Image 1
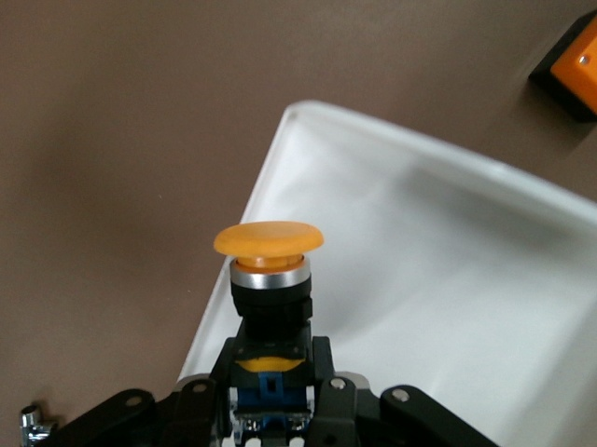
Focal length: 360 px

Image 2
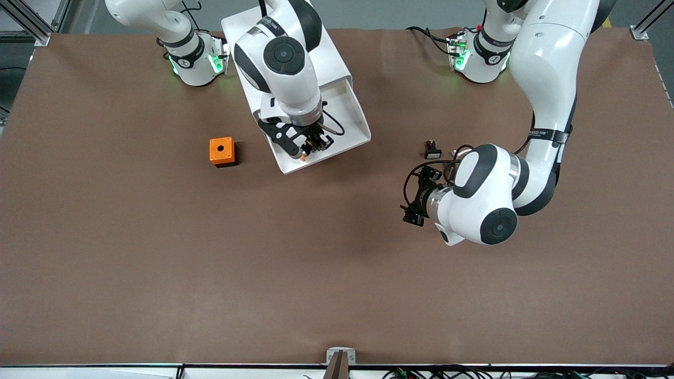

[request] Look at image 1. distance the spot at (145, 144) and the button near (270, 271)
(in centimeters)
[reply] 30.0 centimeters.
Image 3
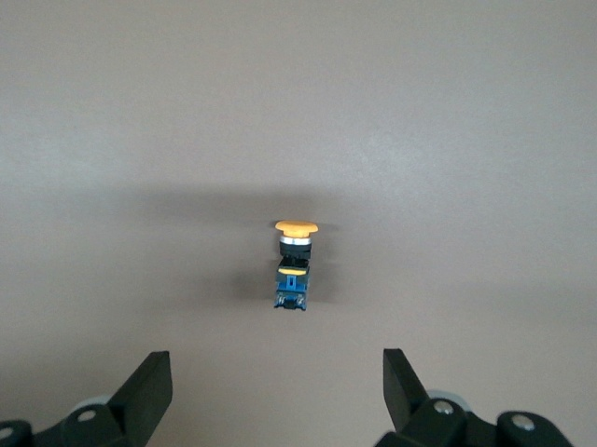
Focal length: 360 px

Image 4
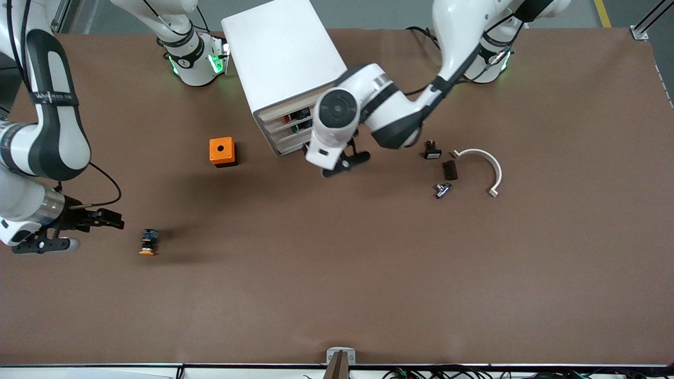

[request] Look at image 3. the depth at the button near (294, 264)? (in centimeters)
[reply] 32.8 centimeters.
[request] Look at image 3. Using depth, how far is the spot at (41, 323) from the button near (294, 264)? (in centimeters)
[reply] 28.0 centimeters.
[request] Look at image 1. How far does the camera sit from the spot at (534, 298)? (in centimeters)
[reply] 29.6 centimeters.
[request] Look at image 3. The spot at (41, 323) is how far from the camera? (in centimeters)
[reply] 37.7 centimeters.
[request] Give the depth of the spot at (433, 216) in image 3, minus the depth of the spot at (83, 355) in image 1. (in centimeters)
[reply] -7.8 centimeters.
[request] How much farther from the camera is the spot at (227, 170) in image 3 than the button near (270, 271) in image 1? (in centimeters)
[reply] 21.7 centimeters.
